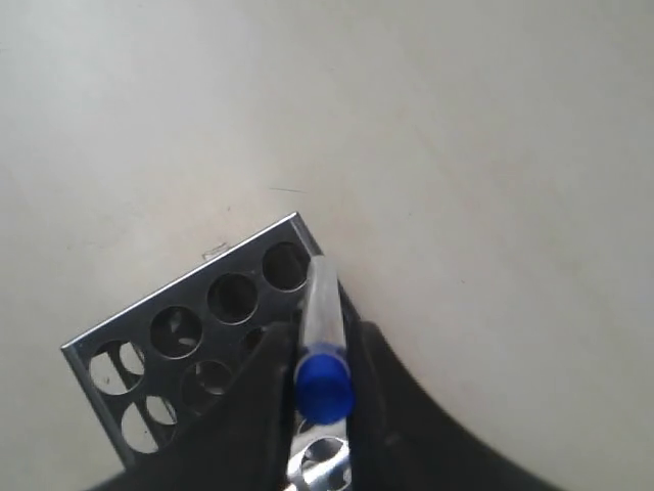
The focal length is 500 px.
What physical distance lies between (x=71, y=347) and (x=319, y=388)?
14.3 centimetres

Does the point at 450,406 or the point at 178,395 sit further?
the point at 450,406

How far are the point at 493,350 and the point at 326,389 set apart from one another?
23.0 cm

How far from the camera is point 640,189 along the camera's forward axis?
12.66 inches

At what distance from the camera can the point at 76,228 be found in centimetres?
29.0

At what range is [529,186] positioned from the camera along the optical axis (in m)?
0.316

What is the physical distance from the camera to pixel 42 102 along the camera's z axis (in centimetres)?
29.8

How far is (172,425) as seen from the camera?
20.2 cm

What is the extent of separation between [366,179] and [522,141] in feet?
0.338

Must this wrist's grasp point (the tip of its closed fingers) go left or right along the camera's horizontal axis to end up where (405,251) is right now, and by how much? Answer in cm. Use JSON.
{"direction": "right", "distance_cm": 4.9}

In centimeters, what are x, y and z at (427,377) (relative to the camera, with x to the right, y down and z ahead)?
(5.9, 8.9, 29.5)

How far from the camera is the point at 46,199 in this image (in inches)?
11.44

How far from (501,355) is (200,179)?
0.677ft

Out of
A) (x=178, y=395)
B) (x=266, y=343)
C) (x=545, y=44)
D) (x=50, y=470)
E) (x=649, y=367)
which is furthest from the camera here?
(x=545, y=44)

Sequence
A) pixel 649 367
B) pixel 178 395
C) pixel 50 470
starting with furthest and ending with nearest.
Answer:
pixel 649 367
pixel 50 470
pixel 178 395

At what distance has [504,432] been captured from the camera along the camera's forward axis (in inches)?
11.59

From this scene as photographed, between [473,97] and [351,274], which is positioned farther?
[473,97]

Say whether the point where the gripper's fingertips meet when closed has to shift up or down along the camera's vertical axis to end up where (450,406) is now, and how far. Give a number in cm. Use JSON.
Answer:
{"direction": "down", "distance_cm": 7.3}

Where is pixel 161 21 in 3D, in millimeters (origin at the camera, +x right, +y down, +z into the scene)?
(-100, -125, 311)

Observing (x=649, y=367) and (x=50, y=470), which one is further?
(x=649, y=367)

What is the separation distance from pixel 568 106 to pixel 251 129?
20.2cm

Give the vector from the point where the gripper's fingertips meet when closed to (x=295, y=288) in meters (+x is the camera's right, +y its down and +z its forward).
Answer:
(-0.012, -0.005, 0.089)

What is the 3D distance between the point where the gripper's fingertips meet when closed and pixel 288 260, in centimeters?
9.6

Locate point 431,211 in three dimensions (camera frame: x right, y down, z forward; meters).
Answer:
(0.065, -0.009, 0.308)

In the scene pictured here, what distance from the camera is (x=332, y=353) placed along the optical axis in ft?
0.343

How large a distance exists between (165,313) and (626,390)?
0.271m

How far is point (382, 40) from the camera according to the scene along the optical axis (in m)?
0.322
